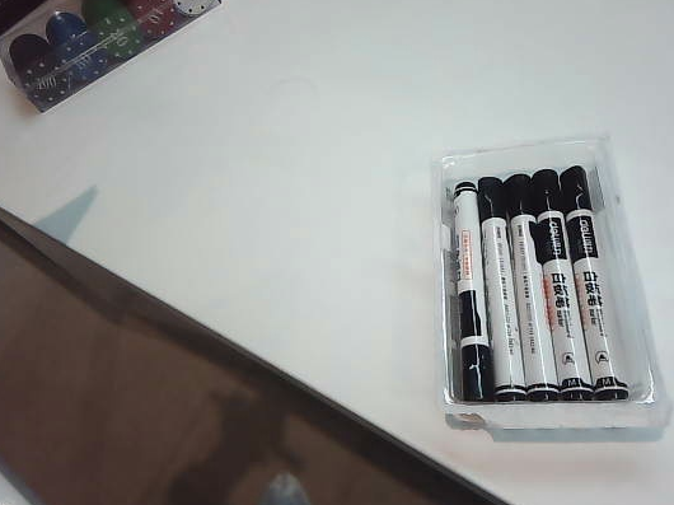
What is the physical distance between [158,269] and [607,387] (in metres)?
0.294

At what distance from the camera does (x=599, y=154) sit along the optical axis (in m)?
0.370

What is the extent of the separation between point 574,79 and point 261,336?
27.9 cm

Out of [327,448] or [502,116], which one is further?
[502,116]

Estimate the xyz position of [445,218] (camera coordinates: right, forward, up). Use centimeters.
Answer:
(7.0, 37.3, 2.2)

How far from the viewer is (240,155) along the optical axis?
0.453 metres

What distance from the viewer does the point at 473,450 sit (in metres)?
0.293

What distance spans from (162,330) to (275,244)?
0.101 m

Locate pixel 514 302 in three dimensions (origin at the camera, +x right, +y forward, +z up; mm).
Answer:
(97, 316, -27)

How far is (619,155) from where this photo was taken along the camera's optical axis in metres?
0.366

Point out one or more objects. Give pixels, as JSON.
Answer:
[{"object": "brown partition panel", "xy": [116, 384]}]

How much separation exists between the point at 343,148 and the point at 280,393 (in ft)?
0.607

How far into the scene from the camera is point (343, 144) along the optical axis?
0.432 metres

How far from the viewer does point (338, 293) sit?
0.363m

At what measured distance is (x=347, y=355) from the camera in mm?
338

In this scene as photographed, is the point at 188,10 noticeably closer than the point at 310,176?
No

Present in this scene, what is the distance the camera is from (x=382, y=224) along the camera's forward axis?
0.383m

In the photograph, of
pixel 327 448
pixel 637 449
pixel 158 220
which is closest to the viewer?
pixel 637 449
